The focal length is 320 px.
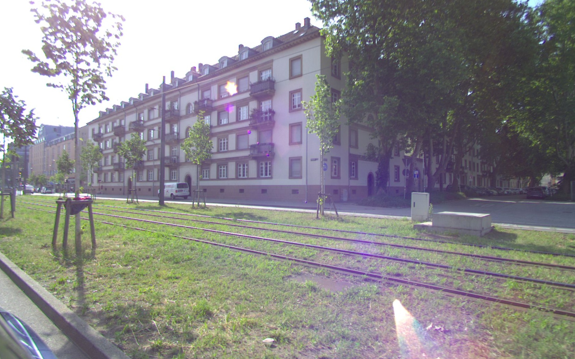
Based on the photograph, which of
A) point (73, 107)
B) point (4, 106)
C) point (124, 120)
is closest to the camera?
point (73, 107)

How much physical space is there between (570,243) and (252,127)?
2855cm

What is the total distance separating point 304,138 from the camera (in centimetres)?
3001

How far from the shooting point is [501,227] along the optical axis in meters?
10.9

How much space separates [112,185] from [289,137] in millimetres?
44425

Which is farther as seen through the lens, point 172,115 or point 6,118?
point 172,115

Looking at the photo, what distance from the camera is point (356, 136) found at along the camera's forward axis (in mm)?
33706

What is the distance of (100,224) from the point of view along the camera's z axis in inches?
503

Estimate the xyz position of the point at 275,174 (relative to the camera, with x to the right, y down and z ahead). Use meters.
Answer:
(-1.25, -0.47, 32.39)

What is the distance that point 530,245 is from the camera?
26.9ft

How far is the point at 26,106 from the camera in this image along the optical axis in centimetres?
1424

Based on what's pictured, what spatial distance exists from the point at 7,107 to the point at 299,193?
70.8ft

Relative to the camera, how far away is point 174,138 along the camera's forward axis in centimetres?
4486

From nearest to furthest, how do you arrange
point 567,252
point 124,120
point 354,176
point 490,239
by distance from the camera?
point 567,252 → point 490,239 → point 354,176 → point 124,120

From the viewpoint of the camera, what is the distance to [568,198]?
108 ft

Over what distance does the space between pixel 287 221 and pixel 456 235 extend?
6838 mm

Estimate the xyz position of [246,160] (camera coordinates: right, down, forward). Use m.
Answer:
(-4.47, -2.05, 35.30)

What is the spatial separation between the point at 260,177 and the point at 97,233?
24.2 metres

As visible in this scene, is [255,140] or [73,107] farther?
[255,140]

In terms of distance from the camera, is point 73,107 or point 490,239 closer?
point 73,107

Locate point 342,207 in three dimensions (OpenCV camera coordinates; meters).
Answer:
(4.18, 2.05, 24.51)

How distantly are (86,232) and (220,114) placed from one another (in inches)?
1187

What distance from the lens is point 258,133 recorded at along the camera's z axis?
3431cm
